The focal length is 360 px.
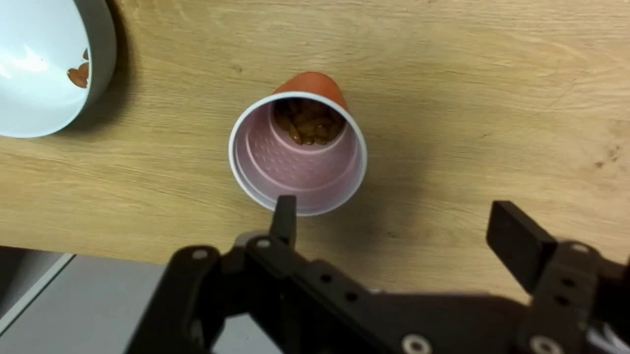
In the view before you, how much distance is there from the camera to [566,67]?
1.053ft

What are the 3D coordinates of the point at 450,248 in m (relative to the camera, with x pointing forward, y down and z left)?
(0.429, 0.083, -0.157)

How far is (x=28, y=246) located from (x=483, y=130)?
1.861 ft

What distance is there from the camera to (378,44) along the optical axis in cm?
31.9

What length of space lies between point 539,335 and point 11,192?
540 millimetres

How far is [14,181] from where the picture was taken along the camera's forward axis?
1.369ft

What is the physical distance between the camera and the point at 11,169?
409mm

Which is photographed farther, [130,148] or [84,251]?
[84,251]

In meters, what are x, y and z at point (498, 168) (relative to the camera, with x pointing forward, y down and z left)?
(0.373, -0.009, -0.186)

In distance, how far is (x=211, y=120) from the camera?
36.4 cm

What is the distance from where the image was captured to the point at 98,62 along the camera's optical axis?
290mm

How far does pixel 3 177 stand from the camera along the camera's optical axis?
41.6 centimetres

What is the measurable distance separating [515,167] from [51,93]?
0.47 m

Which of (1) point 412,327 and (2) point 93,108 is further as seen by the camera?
(2) point 93,108

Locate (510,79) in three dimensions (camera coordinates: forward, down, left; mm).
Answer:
(329, -89, -176)

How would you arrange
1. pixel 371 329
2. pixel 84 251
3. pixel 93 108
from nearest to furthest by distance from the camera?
pixel 371 329 → pixel 93 108 → pixel 84 251

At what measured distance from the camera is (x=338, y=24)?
313mm

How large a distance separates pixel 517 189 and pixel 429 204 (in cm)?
9.2

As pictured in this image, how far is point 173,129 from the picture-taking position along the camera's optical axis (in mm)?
372

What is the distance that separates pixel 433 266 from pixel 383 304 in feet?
1.29

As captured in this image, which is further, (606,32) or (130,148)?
(130,148)

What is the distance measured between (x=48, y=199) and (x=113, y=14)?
24.5 cm

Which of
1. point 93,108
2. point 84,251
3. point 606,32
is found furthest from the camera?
point 84,251
